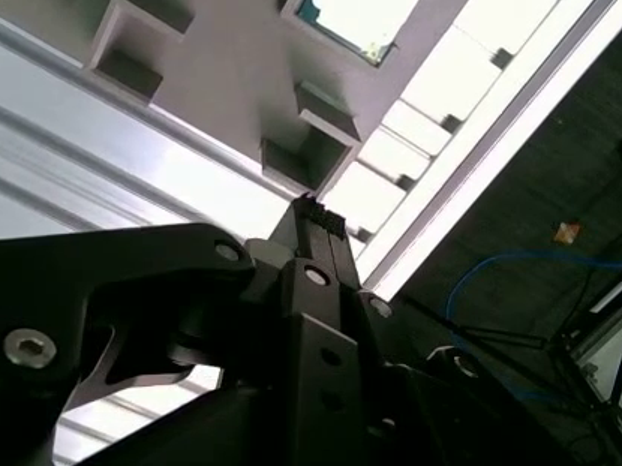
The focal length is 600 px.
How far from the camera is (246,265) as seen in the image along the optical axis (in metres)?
0.118

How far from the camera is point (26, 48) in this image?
0.948 feet

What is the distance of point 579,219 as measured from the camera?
130.3cm

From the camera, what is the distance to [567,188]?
126.7cm

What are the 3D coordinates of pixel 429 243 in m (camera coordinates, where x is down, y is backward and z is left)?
(0.007, -0.361, -0.070)

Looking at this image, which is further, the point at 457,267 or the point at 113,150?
the point at 457,267

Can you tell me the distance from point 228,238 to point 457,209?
0.250 m

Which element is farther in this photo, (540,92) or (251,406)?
(540,92)

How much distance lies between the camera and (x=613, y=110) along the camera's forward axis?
1196 mm

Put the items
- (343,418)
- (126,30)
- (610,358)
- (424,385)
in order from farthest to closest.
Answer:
1. (610,358)
2. (126,30)
3. (424,385)
4. (343,418)

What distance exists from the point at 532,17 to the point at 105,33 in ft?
0.665

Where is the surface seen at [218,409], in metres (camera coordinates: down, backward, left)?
(0.025, -0.083, 0.013)

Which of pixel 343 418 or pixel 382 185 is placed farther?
pixel 382 185

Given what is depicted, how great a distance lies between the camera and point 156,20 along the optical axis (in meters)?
0.250

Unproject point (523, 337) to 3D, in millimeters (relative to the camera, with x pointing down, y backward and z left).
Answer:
(229, -1311, -459)

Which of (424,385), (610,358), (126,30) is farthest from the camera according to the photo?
(610,358)

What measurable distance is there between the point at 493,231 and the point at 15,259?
1.292 meters

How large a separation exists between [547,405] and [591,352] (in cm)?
28.3

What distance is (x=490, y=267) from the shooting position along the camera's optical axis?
1348mm

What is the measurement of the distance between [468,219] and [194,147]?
3.419ft

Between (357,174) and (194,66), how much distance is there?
0.106 metres

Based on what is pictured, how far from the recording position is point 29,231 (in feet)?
1.103

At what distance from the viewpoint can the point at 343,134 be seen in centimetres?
27.9
